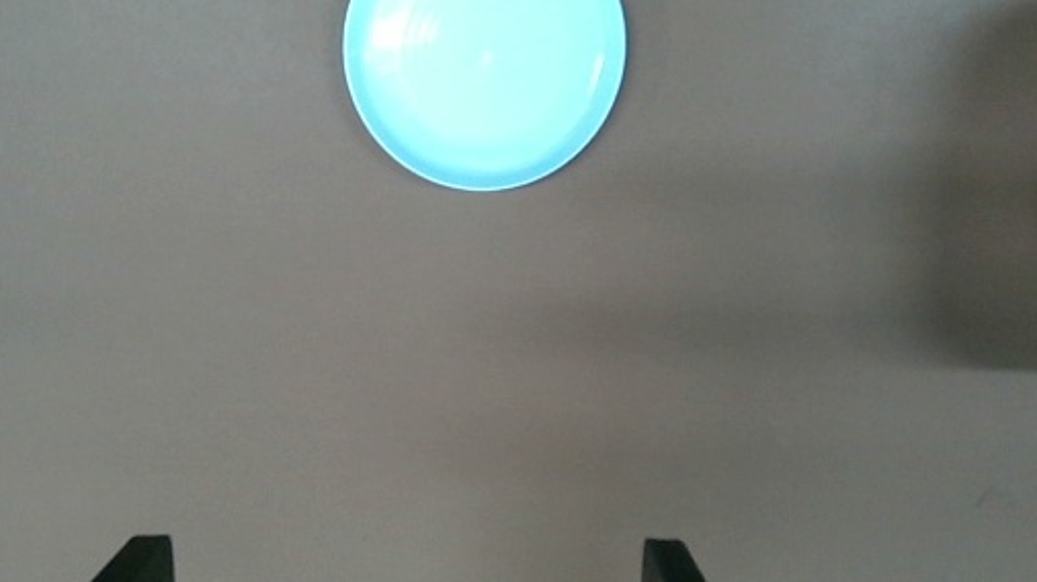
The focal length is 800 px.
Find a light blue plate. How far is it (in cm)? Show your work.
Pixel: (484, 44)
Endpoints: (343, 45), (626, 45)
Span in the image = 626 - 343 = 283 px
Actual span ≈ 18.8 cm
Distance = focal length * actual span / span in the image = 800 * 18.8 / 283 = 53.1 cm
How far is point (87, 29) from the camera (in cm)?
55.3
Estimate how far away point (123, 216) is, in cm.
58.3
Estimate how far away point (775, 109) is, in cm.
53.9
